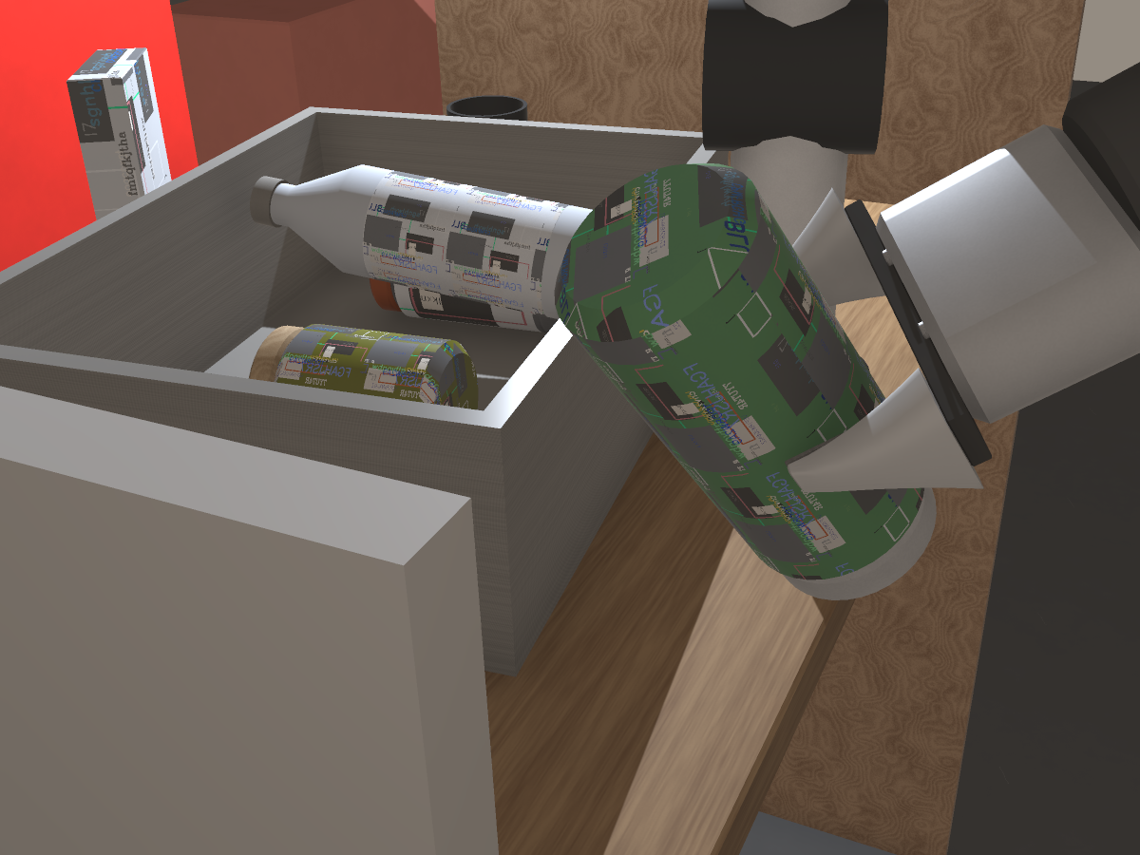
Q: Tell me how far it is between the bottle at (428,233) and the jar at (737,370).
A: Roughly 43 centimeters.
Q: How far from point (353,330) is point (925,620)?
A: Roughly 92 centimeters.
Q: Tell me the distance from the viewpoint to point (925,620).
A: Roughly 139 centimeters.
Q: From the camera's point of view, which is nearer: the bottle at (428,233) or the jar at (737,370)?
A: The jar.
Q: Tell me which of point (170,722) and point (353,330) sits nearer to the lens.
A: Point (170,722).
